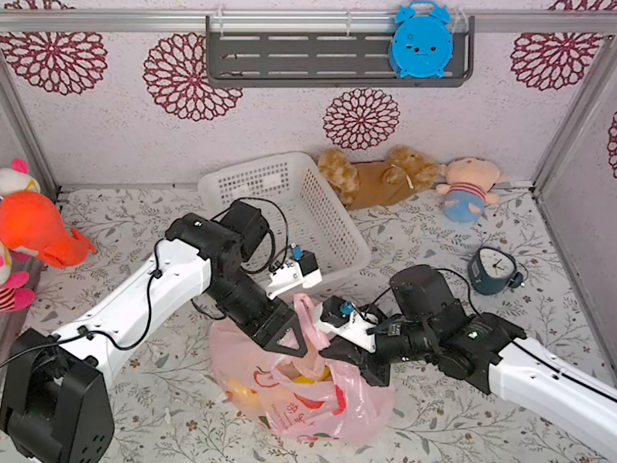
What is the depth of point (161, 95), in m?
1.093
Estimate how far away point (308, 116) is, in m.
1.142
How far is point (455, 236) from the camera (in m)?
1.148
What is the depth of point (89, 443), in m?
0.481
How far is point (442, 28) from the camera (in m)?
0.912
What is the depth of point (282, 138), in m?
1.182
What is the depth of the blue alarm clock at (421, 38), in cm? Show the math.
Physical span ≈ 10.9 cm
Edge pixels: (390, 38), (452, 38)
Span in pixels = 452 - 390 = 62 px
Focal length ≈ 520 px
Distance from the camera = focal length · physical span / span in pixels = 520 · 10.9 / 62 = 91.4 cm
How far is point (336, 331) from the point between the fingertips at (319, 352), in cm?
11.0
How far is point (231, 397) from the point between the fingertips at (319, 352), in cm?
21.6
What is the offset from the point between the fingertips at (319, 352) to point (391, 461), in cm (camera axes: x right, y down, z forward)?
12.4, 19.3, 6.8
